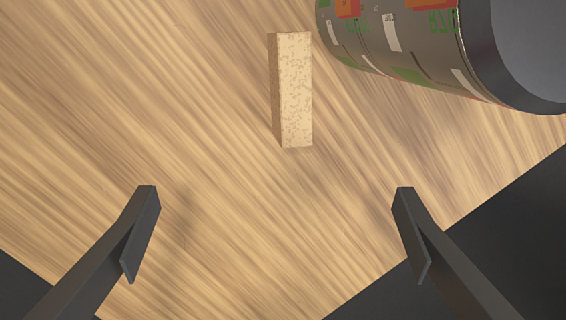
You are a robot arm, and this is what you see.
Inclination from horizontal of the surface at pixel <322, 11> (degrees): 90°
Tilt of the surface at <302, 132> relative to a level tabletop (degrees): 0°
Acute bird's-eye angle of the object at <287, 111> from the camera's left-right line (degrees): 88°
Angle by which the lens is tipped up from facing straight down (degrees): 23°
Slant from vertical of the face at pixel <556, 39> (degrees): 90°
